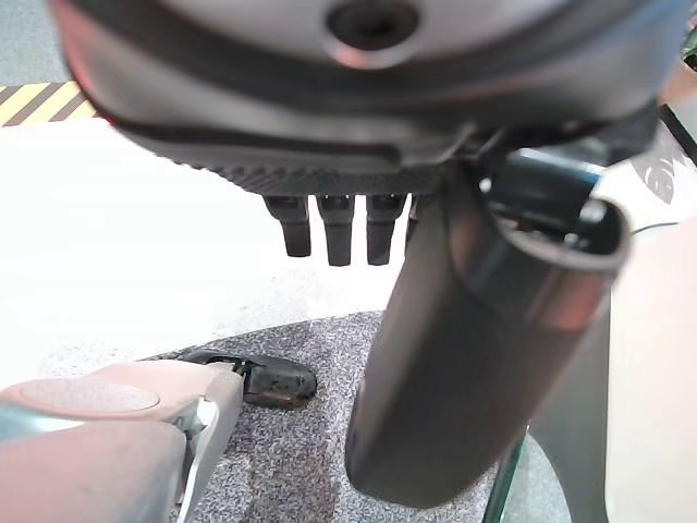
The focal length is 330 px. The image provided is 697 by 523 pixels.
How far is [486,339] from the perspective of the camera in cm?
7.1

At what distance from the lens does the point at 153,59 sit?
4.9 cm

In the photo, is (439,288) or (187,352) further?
(187,352)

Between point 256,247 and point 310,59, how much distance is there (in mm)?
543

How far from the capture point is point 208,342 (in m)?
0.504

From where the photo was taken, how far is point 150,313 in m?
0.495

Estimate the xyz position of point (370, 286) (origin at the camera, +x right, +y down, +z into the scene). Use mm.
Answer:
(11, 18, 608)

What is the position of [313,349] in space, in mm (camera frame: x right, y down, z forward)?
(-86, 120, 542)

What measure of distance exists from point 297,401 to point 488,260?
49.8 centimetres

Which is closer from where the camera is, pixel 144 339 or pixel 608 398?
pixel 608 398

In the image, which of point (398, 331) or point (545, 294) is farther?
point (398, 331)

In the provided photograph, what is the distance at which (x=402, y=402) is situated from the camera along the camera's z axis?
0.088m

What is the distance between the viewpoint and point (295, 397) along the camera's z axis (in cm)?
50.1

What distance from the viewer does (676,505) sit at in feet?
0.594

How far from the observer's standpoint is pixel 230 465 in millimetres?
464

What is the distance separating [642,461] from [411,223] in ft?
0.692

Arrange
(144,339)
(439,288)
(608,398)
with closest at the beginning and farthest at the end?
1. (439,288)
2. (608,398)
3. (144,339)

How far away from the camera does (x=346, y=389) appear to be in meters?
0.541

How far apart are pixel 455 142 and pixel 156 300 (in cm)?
55.8

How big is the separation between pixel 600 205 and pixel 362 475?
99 mm

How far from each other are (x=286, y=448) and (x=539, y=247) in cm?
52.5

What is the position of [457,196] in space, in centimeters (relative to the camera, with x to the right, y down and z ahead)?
(2.0, -1.7, 6.9)

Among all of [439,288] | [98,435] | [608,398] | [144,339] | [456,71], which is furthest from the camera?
[144,339]
